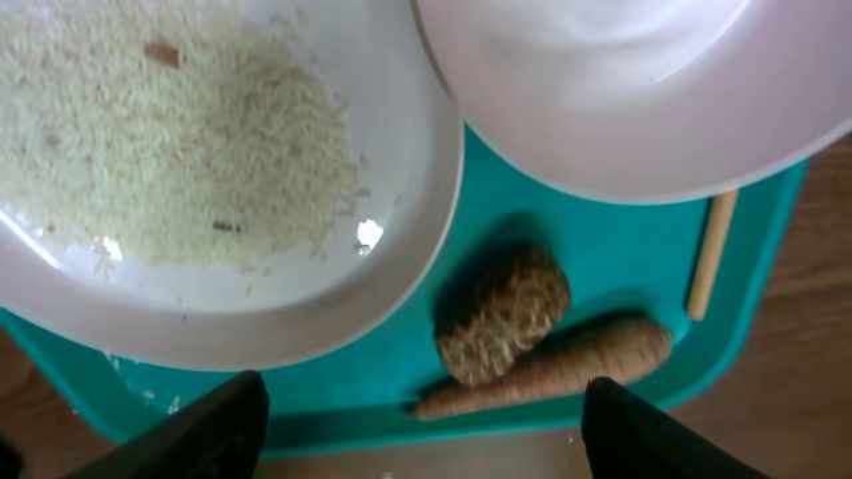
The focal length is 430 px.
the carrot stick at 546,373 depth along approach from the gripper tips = 0.075 m
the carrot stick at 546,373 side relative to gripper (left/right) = Right
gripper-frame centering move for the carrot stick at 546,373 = 0.053 m right, 0.064 m down
